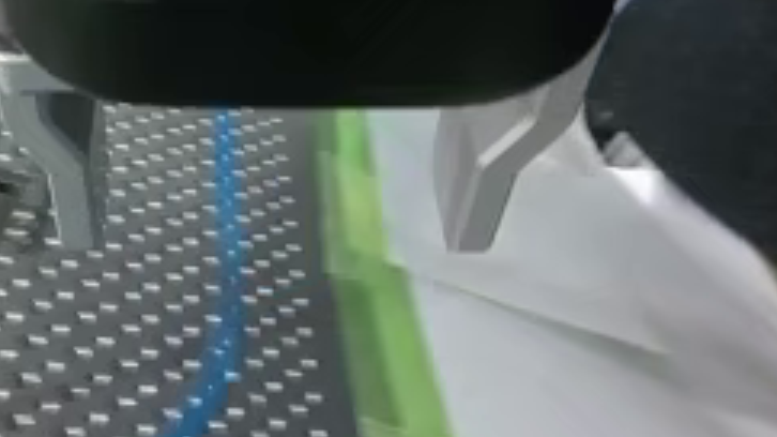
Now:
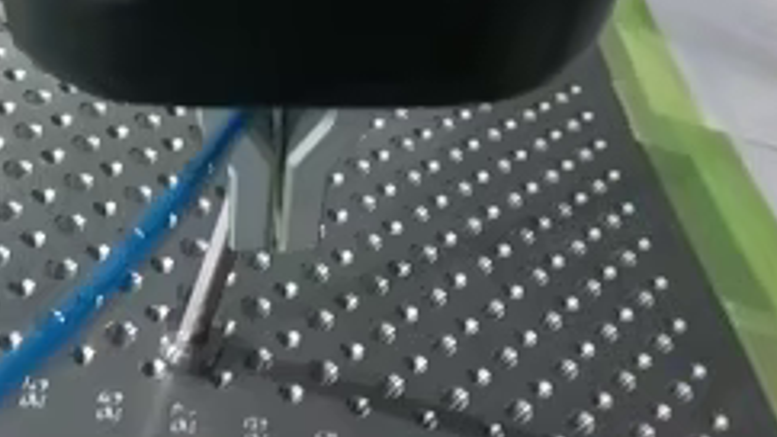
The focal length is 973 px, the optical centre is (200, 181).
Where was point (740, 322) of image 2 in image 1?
[369, 435]
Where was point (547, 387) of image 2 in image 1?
out of view
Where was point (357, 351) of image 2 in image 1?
out of view
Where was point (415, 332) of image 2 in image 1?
[101, 434]
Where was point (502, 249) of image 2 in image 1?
[189, 363]
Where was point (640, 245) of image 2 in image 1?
[308, 364]
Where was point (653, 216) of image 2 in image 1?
[325, 340]
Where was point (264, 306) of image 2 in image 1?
out of view
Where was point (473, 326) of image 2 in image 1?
[149, 430]
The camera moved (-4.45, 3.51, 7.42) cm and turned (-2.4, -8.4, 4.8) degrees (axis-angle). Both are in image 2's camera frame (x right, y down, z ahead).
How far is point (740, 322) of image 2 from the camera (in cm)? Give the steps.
Match in image 1: (369, 435)
Lens distortion: small
With the camera's turn undone = (369, 435) rotated by (2.4, 8.4, -4.8) degrees = (538, 379)
Parallax in x = 538 - 740 = -202 px
Pixels from centre = 538 - 200 = 338 px
Depth = (focal length × move right - pixels from centre × move ahead) / parallax = (973 × (-4.45) - 338 × 7.42) / (-202) = (-4329.85 - 2507.96) / (-202) = -6837.81 / (-202) = 33.9 cm
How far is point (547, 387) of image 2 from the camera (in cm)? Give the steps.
Match in image 1: out of view, so can't triangulate
Estimated depth ≈ 29.9 cm
